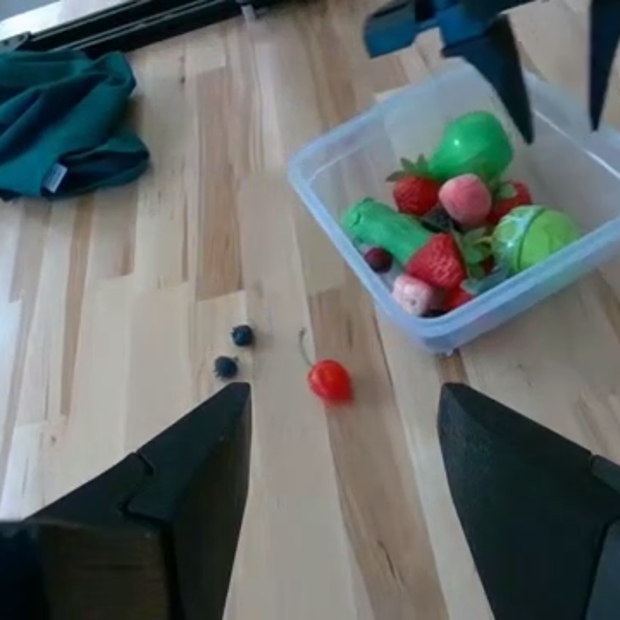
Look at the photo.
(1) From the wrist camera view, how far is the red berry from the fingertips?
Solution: 22.3 cm
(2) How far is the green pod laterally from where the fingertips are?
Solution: 4.3 cm right
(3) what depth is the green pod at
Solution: 35.1 cm
